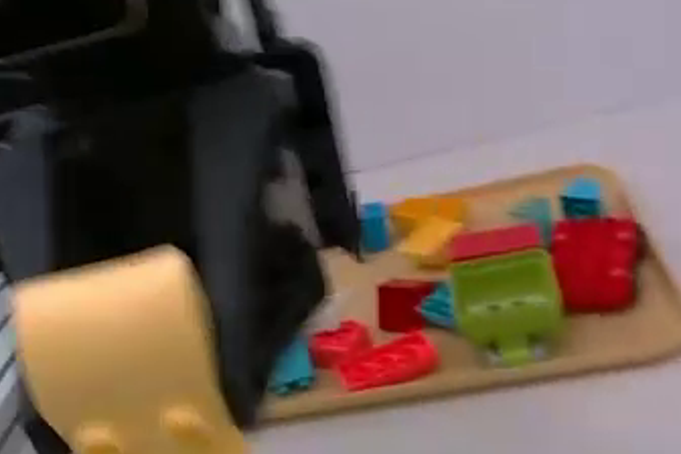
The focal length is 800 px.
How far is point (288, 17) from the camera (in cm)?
78.3
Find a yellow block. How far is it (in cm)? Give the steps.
Pixel: (110, 333)
Opposite edges: (33, 402), (211, 354)
Span in pixels = √((211 - 33)² + (402 - 354)²) = 184 px
Physical span ≈ 3.2 cm
Distance from the camera = focal length × physical span / span in pixels = 800 × 3.2 / 184 = 13.9 cm
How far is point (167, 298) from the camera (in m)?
0.14
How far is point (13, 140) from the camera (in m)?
0.19
